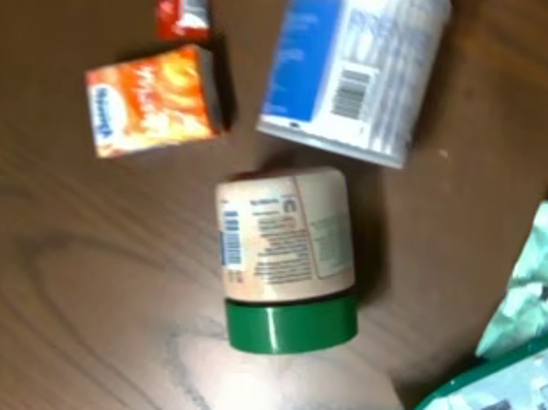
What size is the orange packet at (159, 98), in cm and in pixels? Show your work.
Actual span ≈ 7.5 cm
Endpoints: (90, 112), (213, 88)
Span in pixels = sqrt((213 - 90)^2 + (112 - 88)^2) = 125 px
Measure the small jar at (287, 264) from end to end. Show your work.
Actual span ≈ 8.2 cm
Endpoints: (279, 173), (295, 352)
Span in pixels = sqrt((295 - 279)^2 + (352 - 173)^2) = 180 px
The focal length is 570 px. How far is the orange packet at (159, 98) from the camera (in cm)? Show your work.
Distance from the camera = focal length * actual span / span in pixels = 570 * 7.5 / 125 = 34.2 cm
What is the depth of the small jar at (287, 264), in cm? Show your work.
Distance from the camera = focal length * actual span / span in pixels = 570 * 8.2 / 180 = 26.0 cm
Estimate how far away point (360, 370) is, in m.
0.313
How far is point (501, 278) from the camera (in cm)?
29.6
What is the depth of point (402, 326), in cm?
30.8
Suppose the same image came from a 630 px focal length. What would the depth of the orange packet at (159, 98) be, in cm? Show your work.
Distance from the camera = focal length * actual span / span in pixels = 630 * 7.5 / 125 = 37.8 cm
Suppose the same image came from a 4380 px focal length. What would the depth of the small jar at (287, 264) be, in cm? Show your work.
Distance from the camera = focal length * actual span / span in pixels = 4380 * 8.2 / 180 = 199.5 cm
